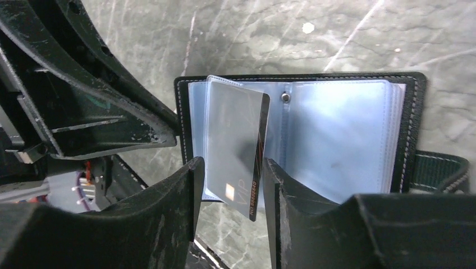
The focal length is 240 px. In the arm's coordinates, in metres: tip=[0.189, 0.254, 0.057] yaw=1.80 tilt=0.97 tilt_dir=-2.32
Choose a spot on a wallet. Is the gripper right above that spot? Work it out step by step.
Wallet: at (331, 123)
Spot straight below the gripper: (243, 160)
Error right in the image ~ 0.044 m
Error up in the image ~ 0.025 m
Image right, in the arm's axes = (cos(yaw), sin(yaw)) = (cos(1.80), sin(1.80)) = (-0.227, 0.974)
Image up, in the arm's axes = (-sin(yaw), cos(yaw)) = (-0.974, -0.227)
Move = error right * image right + error up * image up = 0.044 * (-0.227, 0.974) + 0.025 * (-0.974, -0.227) = (-0.034, 0.037) m
Target = tip + move = (0.189, 0.254) + (-0.034, 0.037) = (0.155, 0.291) m
Distance to move = sqrt((-0.034)**2 + 0.037**2) = 0.050 m
Lined up (within 0.02 m)? 0.050 >= 0.02, so no
